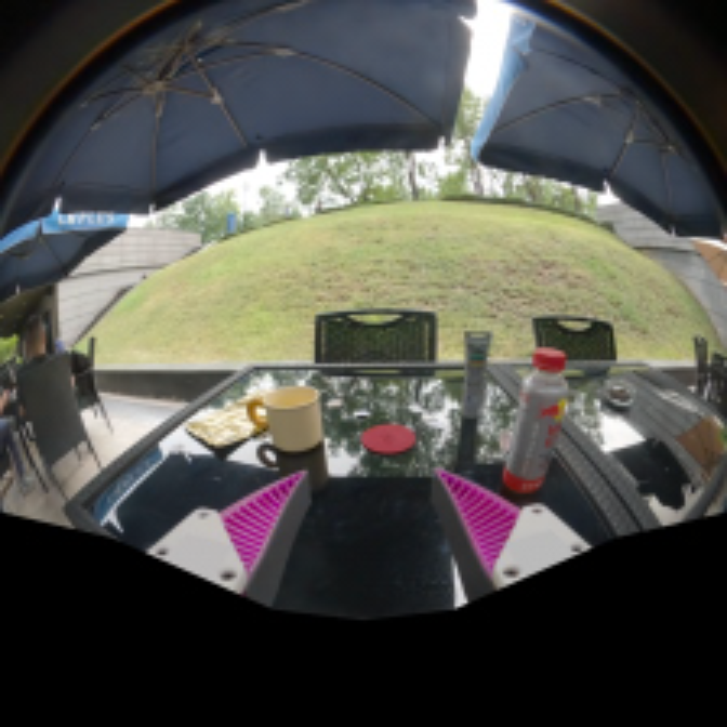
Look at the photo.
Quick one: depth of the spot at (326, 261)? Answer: 13.0 ft.
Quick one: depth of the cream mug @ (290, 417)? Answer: 1.3 ft.
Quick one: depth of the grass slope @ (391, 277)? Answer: 11.7 ft.
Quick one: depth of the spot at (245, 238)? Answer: 15.5 ft.
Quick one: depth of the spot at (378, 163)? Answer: 12.9 ft.
